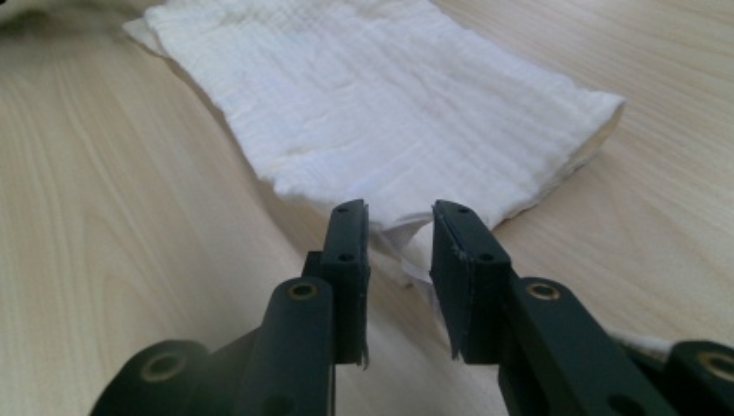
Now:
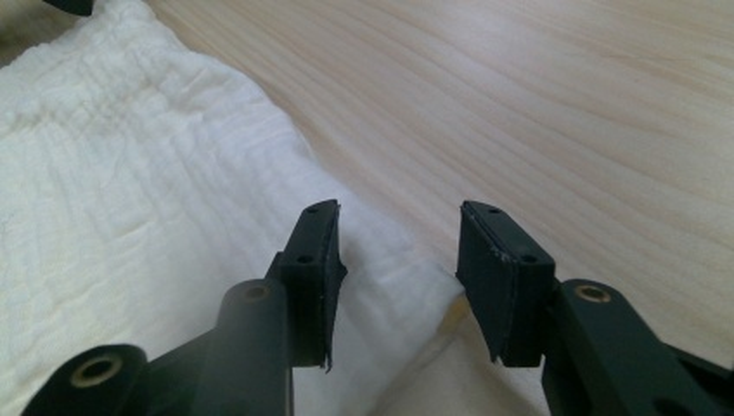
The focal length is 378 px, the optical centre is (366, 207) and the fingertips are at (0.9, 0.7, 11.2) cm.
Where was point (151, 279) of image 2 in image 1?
[370, 113]
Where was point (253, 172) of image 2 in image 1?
[448, 44]
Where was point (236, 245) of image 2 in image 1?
[435, 91]
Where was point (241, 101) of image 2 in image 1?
[420, 10]
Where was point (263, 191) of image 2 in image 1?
[458, 54]
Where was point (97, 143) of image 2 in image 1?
[294, 36]
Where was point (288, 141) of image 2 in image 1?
[467, 29]
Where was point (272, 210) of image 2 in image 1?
[465, 65]
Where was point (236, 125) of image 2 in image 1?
[420, 23]
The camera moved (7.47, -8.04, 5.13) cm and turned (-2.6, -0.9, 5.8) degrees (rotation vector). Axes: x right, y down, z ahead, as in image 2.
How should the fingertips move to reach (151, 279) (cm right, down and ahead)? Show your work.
In image 1: (370, 113)
Lens distortion: small
Without the rotation = (370, 113) rotated by (2.6, 0.9, -5.8) degrees = (366, 94)
Disparity in x = 366 - 151 = 215 px
Pixels from centre = 366 - 366 = 0 px
Depth = (focal length * move right - pixels from centre * move ahead) / disparity = (378 * 7.47 - 0 * 5.13) / 215 = (2823.66 - 0) / 215 = 2823.66 / 215 = 13.1 cm
Right of the camera = (x - centre x) * depth / focal length = (151 - 366) * 13.1 / 378 = -7.5 cm
Down from the camera = (y - centre y) * depth / focal length = (279 - 207) * 13.1 / 378 = 2.5 cm
From the fingertips = (right, down, depth) - fingertips = (-7.5, 2.5, 13.1) - (0.9, 0.7, 11.2) = (-8.4, 1.8, 1.9) cm
Is that point where the fingertips would close? no
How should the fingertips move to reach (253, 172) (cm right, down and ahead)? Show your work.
In image 1: (448, 44)
Lens distortion: small
Without the rotation = (448, 44) rotated by (2.6, 0.9, -5.8) degrees = (438, 15)
Disparity in x = 438 - 253 = 185 px
Pixels from centre = 438 - 366 = 72 px
Depth = (focal length * move right - pixels from centre * move ahead) / disparity = (378 * 7.47 - 72 * 5.13) / 185 = (2823.66 - 369.36) / 185 = 2454.3 / 185 = 13.3 cm
Right of the camera = (x - centre x) * depth / focal length = (253 - 366) * 13.3 / 378 = -4.0 cm
Down from the camera = (y - centre y) * depth / focal length = (172 - 207) * 13.3 / 378 = -1.2 cm
From the fingertips = (right, down, depth) - fingertips = (-4.0, -1.2, 13.3) - (0.9, 0.7, 11.2) = (-4.9, -1.9, 2.1) cm
Is that point where the fingertips would close? no
